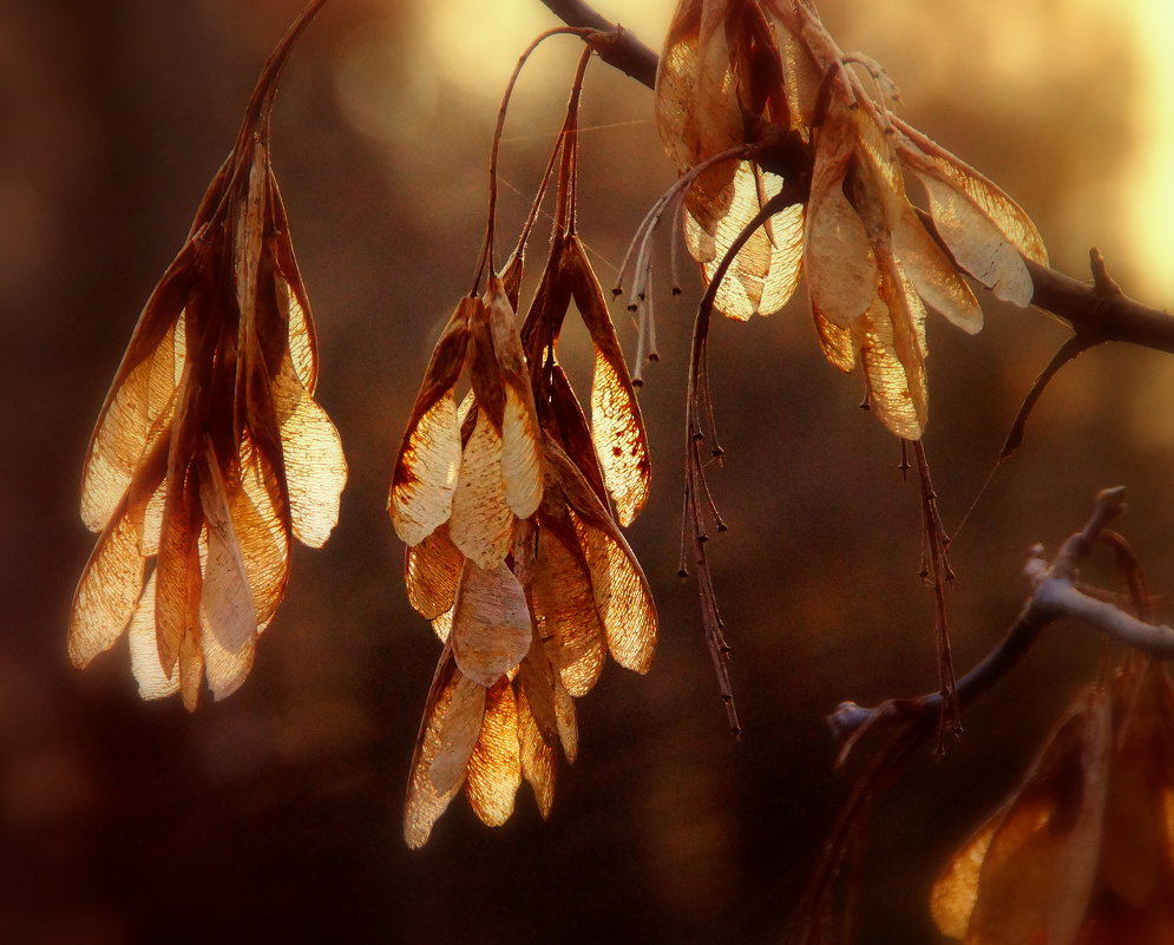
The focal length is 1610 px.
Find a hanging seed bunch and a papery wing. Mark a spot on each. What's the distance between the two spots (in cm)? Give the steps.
Hanging seed bunch: pixel (518, 525), depth ≈ 20.3 cm
Papery wing: pixel (611, 396), depth ≈ 23.0 cm
Difference in the image plane ≈ 2.1 cm
Depth difference = 23.0 - 20.3 = 2.7 cm
Distance = √(difference in the image plane² + depth difference²) = √(2.1² + 2.7²) = 3.4 cm
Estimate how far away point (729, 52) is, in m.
0.215
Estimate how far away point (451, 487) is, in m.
0.199
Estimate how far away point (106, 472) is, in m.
0.220
